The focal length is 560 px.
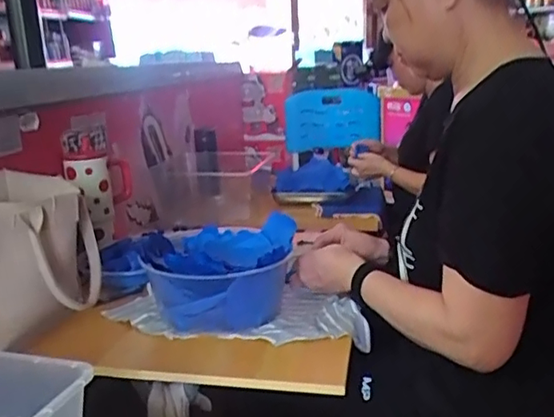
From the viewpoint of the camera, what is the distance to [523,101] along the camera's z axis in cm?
67.8

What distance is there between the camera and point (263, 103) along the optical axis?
101.73 inches

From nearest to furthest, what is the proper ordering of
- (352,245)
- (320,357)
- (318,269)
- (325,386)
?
(325,386) < (320,357) < (318,269) < (352,245)

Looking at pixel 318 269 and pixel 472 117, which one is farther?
pixel 318 269

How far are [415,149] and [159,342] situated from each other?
0.957m

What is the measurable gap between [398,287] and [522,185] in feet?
0.669

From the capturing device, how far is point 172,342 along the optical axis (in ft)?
2.558

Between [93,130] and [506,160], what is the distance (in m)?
0.901

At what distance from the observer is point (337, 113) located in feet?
8.042

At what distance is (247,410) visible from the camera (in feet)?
3.371

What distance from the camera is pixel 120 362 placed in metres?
0.723

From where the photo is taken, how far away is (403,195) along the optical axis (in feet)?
5.442

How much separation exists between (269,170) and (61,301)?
102.7 cm

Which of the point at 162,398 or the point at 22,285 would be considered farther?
the point at 162,398

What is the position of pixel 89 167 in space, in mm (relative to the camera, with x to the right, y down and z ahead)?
(-364, -80, 1090)

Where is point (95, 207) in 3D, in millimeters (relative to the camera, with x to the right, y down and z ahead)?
(-361, -2, 1119)

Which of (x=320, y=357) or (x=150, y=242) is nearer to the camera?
(x=320, y=357)

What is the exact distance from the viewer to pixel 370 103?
259.3 cm

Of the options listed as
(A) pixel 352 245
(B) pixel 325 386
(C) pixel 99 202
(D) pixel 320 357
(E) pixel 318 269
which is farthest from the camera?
(C) pixel 99 202

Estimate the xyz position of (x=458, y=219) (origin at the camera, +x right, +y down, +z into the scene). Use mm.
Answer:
(229, 14, 711)

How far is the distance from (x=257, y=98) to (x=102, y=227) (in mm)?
1574

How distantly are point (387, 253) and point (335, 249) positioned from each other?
0.549 ft

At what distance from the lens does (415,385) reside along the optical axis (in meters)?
0.782
